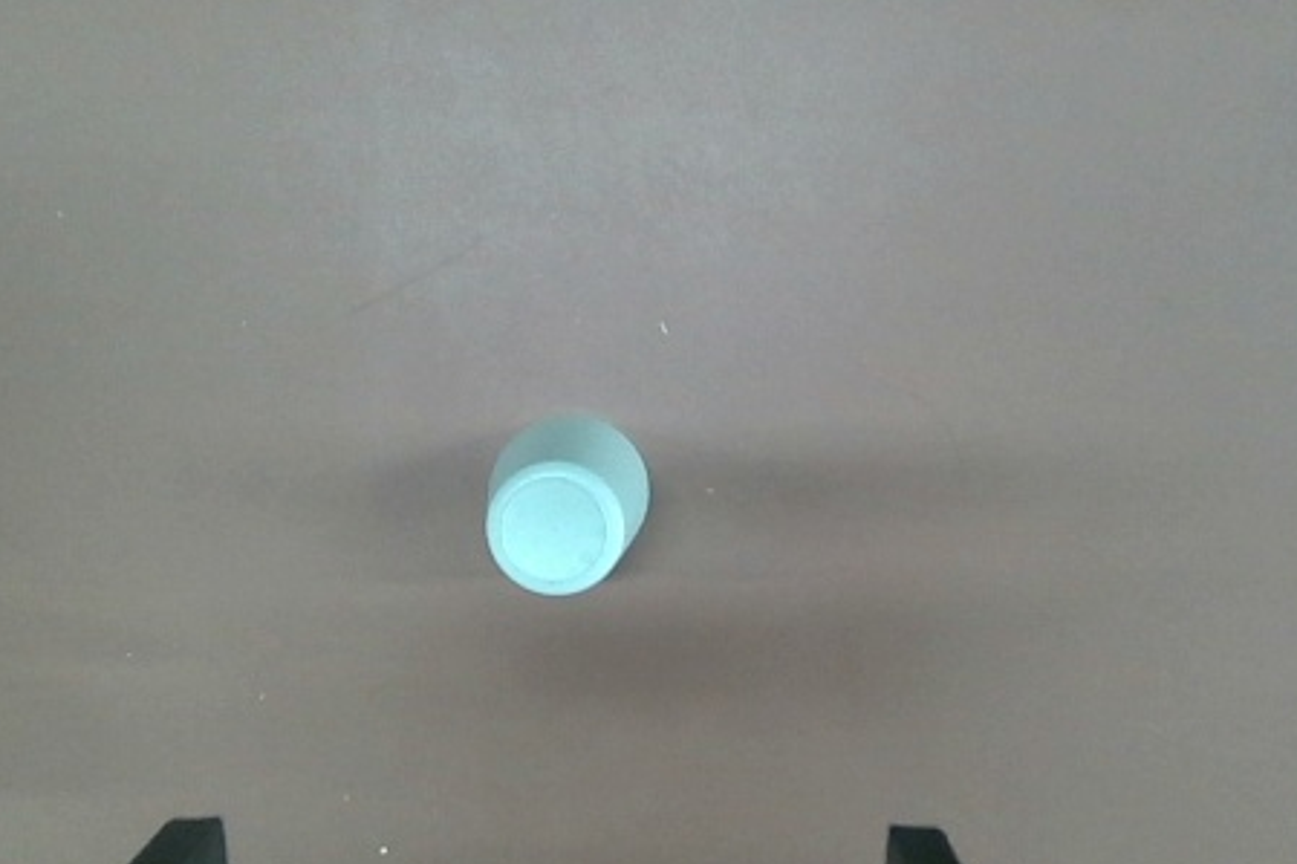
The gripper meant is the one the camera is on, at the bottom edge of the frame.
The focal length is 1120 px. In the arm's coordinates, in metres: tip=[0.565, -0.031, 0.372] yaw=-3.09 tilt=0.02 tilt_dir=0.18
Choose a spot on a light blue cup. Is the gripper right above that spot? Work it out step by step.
Light blue cup: pixel (567, 486)
Going straight down, the gripper lands at: (620, 508)
Gap right in the picture ≈ -0.021 m
Gap up in the picture ≈ 0.010 m
Picture right, in the arm's axes = (cos(yaw), sin(yaw)) = (cos(-3.09), sin(-3.09)) = (-0.999, -0.052)
Picture up, in the arm's axes = (-sin(yaw), cos(yaw)) = (0.052, -0.999)
Move = gap right · picture right + gap up · picture up = -0.021 · (-0.999, -0.052) + 0.010 · (0.052, -0.999) = (0.021, -0.009) m
Goal = tip + move = (0.565, -0.031) + (0.021, -0.009) = (0.586, -0.040) m
Length of the move = √(0.021² + (-0.009)²) = 0.023 m
Lined up (within 0.02 m)? 0.023 ≥ 0.02, so no
